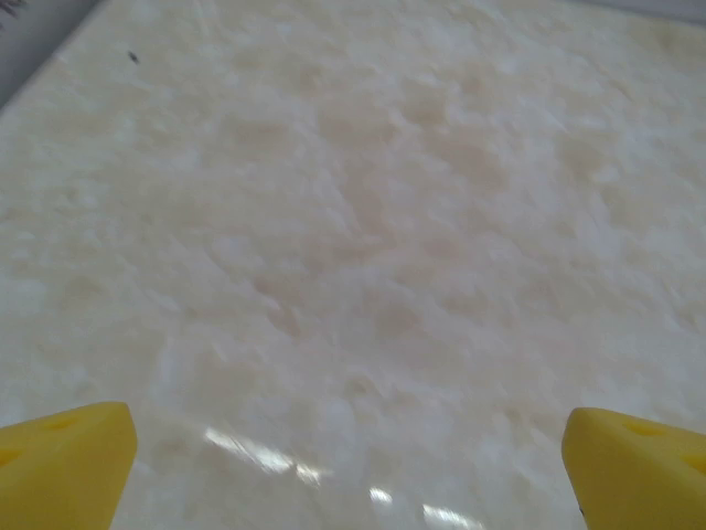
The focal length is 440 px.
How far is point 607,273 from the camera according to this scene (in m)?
0.304

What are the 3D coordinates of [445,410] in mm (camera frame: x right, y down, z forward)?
(61, 86, 264)

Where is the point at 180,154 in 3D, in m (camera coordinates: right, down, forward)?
(-0.135, -0.093, 0.352)

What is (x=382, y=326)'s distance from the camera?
287 mm

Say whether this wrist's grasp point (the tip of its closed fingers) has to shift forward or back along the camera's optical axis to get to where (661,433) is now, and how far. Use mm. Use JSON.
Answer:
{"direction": "back", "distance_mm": 17}

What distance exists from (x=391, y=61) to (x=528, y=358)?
287mm

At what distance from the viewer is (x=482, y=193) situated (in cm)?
33.4

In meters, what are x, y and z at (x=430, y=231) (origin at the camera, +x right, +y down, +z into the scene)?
(0.062, -0.027, 0.319)

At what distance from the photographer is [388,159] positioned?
34.8 centimetres

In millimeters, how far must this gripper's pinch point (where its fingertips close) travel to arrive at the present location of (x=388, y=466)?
178

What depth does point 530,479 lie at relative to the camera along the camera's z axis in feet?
0.811

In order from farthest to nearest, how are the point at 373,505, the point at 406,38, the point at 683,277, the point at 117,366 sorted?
the point at 406,38 → the point at 683,277 → the point at 117,366 → the point at 373,505

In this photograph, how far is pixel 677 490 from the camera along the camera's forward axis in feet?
0.208

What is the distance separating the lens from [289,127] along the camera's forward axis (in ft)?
1.193

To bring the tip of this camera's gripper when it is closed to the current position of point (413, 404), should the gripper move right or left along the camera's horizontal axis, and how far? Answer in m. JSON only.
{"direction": "right", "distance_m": 0.040}

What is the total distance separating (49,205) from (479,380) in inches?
13.32

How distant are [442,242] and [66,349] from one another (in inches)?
10.44

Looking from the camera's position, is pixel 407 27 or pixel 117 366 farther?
pixel 407 27

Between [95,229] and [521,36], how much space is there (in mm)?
416

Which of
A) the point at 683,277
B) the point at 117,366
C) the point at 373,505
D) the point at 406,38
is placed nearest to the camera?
the point at 373,505

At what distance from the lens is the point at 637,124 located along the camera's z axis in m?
0.366

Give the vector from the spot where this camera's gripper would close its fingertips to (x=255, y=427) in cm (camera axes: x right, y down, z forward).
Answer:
(-5.5, 6.1, 16.7)

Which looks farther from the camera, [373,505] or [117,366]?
[117,366]

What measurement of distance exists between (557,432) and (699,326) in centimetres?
12.8

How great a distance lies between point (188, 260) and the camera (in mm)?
309

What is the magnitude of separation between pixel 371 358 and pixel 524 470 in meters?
0.110

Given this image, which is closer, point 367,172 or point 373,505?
point 373,505
